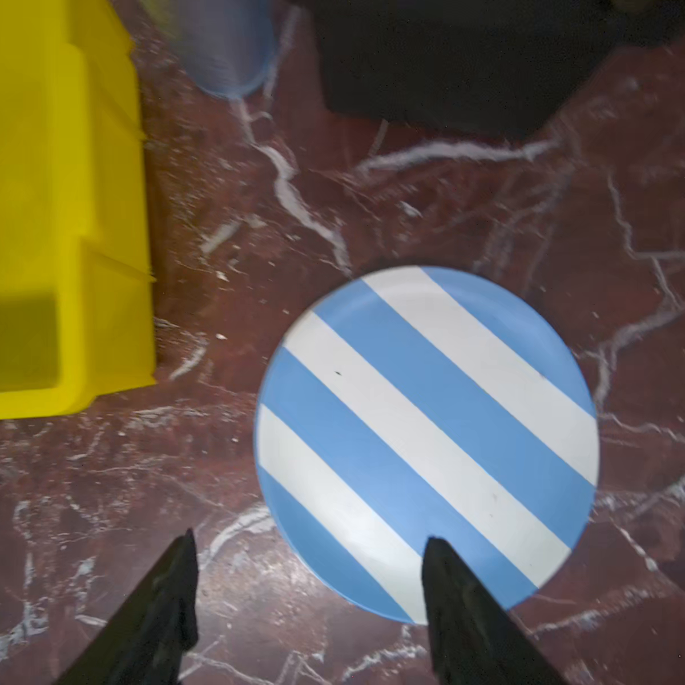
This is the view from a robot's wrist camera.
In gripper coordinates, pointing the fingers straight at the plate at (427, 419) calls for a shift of 8.1 centimetres to the right and 6.9 centimetres down.
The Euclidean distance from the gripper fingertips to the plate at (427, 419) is 17.2 centimetres.
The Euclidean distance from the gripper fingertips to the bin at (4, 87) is 37.9 centimetres.
